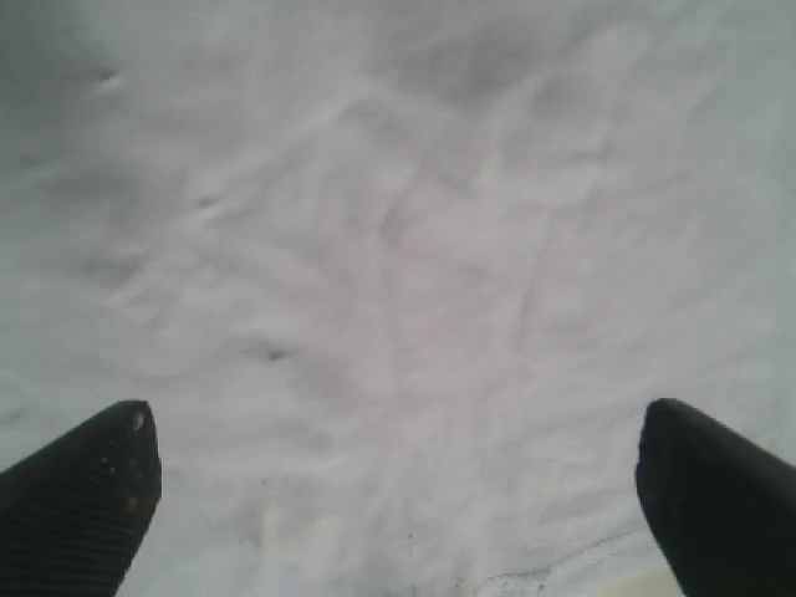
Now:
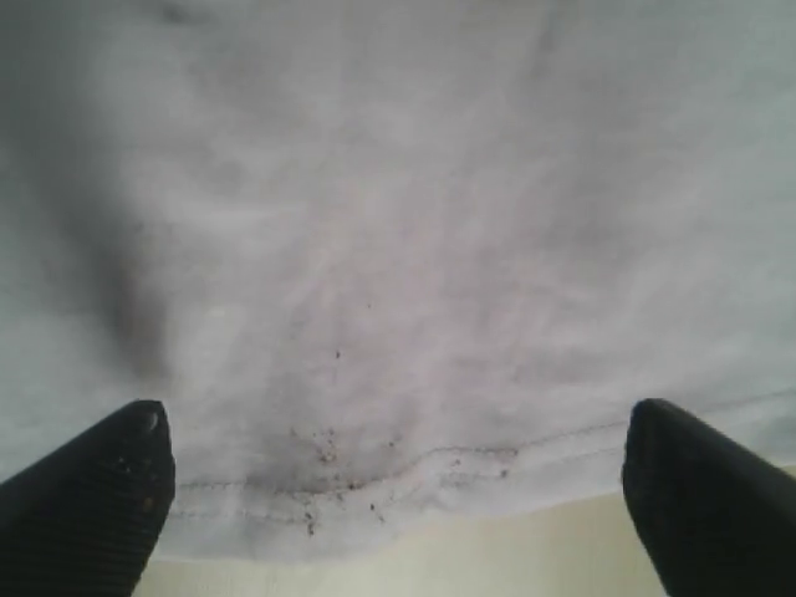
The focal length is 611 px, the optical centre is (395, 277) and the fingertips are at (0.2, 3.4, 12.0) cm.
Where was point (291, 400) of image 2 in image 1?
[382, 571]
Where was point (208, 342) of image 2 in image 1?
[318, 544]
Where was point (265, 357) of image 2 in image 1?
[360, 546]
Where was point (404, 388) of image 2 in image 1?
[460, 544]
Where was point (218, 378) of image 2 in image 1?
[329, 564]
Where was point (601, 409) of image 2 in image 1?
[607, 527]
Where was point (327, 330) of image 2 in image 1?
[400, 520]
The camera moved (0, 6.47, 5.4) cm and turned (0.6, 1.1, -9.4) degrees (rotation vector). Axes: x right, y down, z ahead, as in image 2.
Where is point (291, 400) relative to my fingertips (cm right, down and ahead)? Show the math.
In image 1: (382, 571)
Lens distortion: small
Without the rotation = (382, 571) rotated by (-0.6, -1.1, 9.4) degrees = (322, 572)
Parallax in y = 572 - 400 = 172 px
Pixels from centre = 572 - 277 = 295 px
Depth = (focal length * move down - pixels from centre * move ahead) / parallax = (611 * 6.47 - 295 * 5.4) / 172 = (3953.17 - 1593) / 172 = 2360.17 / 172 = 13.7 cm
Right of the camera = (x - centre x) * depth / focal length = (291 - 395) * 13.7 / 611 = -2.3 cm
Down from the camera = (y - centre y) * depth / focal length = (400 - 277) * 13.7 / 611 = 2.8 cm
From the fingertips = (right, down, depth) - fingertips = (-2.3, 2.8, 13.7) - (0.2, 3.4, 12.0) = (-2.5, -0.6, 1.7) cm
If I closed now, would that point be between the fingertips? no
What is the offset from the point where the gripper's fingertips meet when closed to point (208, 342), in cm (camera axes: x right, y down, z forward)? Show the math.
In image 1: (318, 544)
Lens distortion: small
Without the rotation = (318, 544) rotated by (-0.6, -1.1, 9.4) degrees = (262, 535)
Parallax in y = 535 - 342 = 193 px
Pixels from centre = 535 - 277 = 258 px
Depth = (focal length * move down - pixels from centre * move ahead) / parallax = (611 * 6.47 - 258 * 5.4) / 193 = (3953.17 - 1393.2) / 193 = 2559.97 / 193 = 13.3 cm
Right of the camera = (x - centre x) * depth / focal length = (208 - 395) * 13.3 / 611 = -4.1 cm
Down from the camera = (y - centre y) * depth / focal length = (342 - 277) * 13.3 / 611 = 1.4 cm
From the fingertips = (right, down, depth) - fingertips = (-4.1, 1.4, 13.3) - (0.2, 3.4, 12.0) = (-4.3, -2.0, 1.3) cm
If I closed now, would that point be between the fingertips? no
